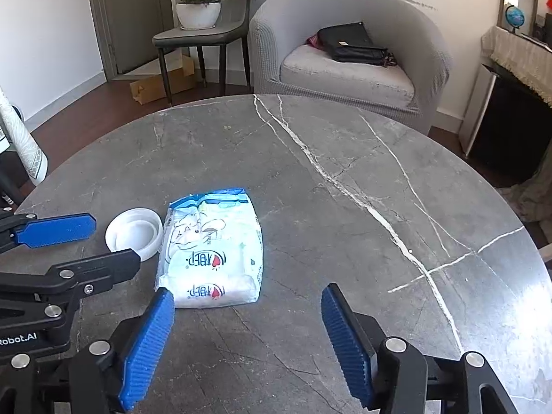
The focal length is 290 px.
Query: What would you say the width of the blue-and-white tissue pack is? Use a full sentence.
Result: The blue-and-white tissue pack has a width of 5.7 cm.
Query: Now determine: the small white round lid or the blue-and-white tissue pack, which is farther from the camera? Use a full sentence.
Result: Of the small white round lid and the blue-and-white tissue pack, the one sitting further away is the small white round lid.
